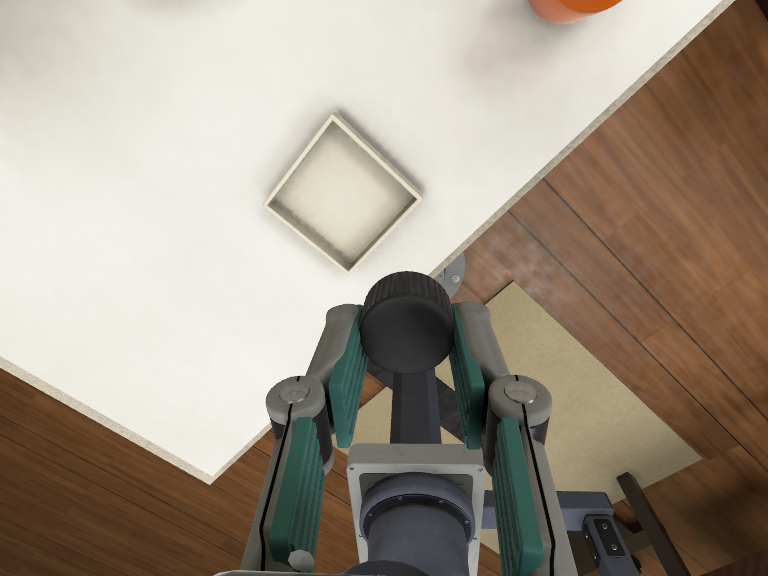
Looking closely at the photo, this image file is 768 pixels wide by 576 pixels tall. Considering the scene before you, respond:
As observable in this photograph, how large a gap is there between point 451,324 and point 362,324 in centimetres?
2.9

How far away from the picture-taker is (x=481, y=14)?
0.36m

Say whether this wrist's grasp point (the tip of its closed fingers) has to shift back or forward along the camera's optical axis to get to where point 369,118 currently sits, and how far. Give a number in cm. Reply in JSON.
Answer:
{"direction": "forward", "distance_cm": 26.7}

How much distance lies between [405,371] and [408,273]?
1.33 inches

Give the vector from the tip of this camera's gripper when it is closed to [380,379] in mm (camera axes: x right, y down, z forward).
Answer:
(-22, 349, 1477)

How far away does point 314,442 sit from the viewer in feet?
0.31

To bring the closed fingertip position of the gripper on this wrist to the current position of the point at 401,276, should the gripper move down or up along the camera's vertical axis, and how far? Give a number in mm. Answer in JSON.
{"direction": "up", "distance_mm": 27}

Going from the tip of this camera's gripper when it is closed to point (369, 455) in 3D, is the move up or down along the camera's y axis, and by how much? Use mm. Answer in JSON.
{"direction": "down", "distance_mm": 167}

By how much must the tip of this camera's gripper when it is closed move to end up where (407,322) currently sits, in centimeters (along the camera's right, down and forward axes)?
(0.0, -1.2, -0.7)

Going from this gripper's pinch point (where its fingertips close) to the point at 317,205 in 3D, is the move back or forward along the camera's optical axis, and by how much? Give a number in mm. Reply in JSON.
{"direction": "forward", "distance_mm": 305}

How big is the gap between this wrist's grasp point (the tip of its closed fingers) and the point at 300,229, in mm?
332

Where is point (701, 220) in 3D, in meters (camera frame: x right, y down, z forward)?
(1.023, -0.217, 1.276)

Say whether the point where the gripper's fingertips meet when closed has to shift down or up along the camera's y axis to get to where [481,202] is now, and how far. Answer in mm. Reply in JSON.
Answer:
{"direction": "up", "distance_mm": 116}

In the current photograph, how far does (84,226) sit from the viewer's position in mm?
472

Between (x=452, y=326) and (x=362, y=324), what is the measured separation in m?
0.03

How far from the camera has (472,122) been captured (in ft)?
1.30

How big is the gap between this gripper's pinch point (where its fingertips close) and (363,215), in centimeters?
32.6

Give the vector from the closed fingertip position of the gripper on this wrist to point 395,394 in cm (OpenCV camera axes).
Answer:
(1.5, 18.9, 65.3)

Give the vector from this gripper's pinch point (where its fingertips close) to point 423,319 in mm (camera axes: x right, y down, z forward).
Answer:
(5, -13, -8)

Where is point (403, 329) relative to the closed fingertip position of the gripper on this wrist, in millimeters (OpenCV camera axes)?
(-2, -9, -6)
